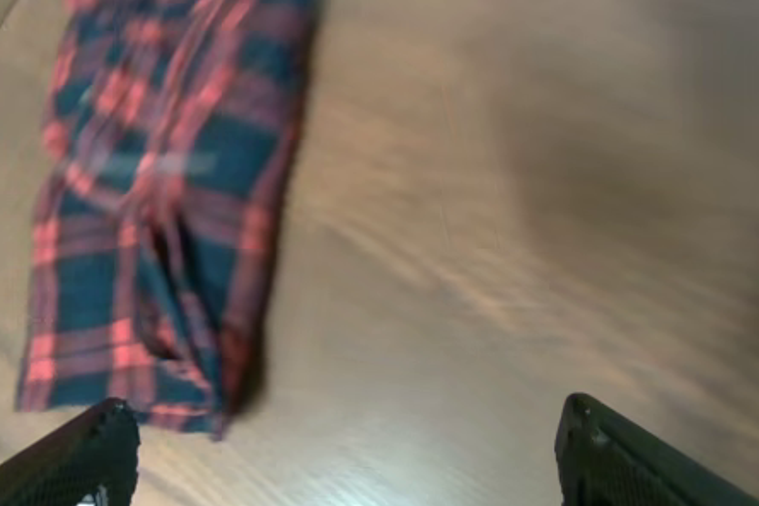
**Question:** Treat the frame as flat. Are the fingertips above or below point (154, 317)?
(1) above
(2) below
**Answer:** (2)

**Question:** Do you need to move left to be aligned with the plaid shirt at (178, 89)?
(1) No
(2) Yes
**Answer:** (2)

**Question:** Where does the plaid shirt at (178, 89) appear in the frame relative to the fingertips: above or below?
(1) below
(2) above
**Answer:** (2)

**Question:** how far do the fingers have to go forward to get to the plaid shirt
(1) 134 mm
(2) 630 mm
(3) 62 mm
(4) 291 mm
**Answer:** (4)

